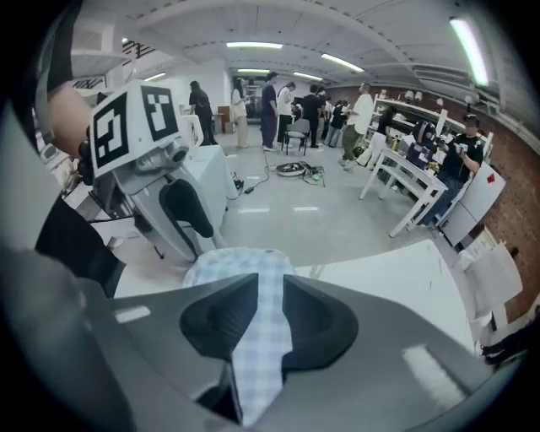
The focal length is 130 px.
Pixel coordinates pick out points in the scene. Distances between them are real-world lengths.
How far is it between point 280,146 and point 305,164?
126.4 centimetres

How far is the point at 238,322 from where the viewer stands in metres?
0.08

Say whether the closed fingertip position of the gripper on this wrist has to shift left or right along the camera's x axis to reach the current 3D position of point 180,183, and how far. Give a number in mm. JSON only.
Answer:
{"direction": "left", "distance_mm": 118}

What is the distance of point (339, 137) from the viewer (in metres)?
3.44

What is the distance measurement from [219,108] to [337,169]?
4261 millimetres

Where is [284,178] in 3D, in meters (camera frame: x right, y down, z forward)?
(0.172, -0.507, 1.873)

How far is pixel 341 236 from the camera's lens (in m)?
1.16

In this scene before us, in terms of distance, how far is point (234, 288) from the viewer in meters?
0.08

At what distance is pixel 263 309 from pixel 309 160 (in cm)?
275.7

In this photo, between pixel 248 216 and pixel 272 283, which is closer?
pixel 272 283

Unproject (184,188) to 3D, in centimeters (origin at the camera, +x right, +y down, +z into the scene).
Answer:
(-12.3, -3.2, 15.3)

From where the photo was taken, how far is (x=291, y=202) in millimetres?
1477

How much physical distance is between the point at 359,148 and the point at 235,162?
3156 mm

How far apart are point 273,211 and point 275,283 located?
1207 millimetres

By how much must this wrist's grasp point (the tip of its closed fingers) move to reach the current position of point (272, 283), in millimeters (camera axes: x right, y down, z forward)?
(5, 40, 46)

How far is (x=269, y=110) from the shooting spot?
215.7cm

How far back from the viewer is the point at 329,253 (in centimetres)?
102.5

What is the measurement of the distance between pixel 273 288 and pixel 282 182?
1.72 metres

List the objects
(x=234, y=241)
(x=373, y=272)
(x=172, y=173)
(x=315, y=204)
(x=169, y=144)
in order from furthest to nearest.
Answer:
(x=315, y=204) → (x=234, y=241) → (x=373, y=272) → (x=172, y=173) → (x=169, y=144)

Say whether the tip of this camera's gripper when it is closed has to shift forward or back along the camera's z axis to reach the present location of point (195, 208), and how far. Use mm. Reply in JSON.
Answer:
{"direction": "forward", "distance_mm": 61}

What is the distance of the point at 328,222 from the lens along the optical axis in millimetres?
1289

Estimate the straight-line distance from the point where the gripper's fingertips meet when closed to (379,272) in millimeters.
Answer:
199

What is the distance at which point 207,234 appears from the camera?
0.18 m

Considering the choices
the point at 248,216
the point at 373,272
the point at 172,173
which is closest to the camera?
the point at 172,173

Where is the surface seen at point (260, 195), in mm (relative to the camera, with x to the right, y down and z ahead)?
(-160, -205, 1538)

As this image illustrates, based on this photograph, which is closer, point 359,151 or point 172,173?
point 172,173
